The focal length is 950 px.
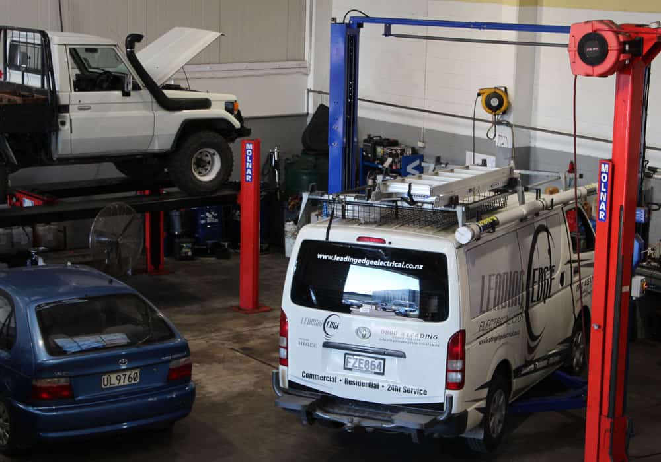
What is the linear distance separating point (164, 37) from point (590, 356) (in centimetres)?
766

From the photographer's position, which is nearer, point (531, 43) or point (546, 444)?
point (546, 444)

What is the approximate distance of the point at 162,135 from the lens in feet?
38.7

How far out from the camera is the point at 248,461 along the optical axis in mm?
7973

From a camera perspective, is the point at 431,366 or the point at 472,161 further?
the point at 472,161

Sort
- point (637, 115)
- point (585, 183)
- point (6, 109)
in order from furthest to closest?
point (585, 183) → point (6, 109) → point (637, 115)

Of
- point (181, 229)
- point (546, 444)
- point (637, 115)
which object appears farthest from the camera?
point (181, 229)

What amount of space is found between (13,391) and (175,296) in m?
6.60

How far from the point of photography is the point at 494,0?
14969mm

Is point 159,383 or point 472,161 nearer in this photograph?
point 159,383

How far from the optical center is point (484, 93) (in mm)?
14922

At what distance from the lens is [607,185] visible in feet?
22.5

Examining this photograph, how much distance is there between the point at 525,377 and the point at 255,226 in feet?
17.6

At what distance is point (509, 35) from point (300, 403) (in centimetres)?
898

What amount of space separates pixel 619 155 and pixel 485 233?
1.16 m

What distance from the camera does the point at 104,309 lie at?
783cm

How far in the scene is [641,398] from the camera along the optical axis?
384 inches

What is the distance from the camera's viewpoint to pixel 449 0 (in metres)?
15.8

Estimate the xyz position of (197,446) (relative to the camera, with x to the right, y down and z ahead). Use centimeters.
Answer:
(-115, 188, 823)

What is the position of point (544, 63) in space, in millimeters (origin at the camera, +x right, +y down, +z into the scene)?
(3305, -2590, 14641)

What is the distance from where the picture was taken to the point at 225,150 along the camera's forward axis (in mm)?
12578

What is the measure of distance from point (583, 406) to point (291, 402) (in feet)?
8.96

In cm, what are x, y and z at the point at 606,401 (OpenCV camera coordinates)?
(205, 127, 704)
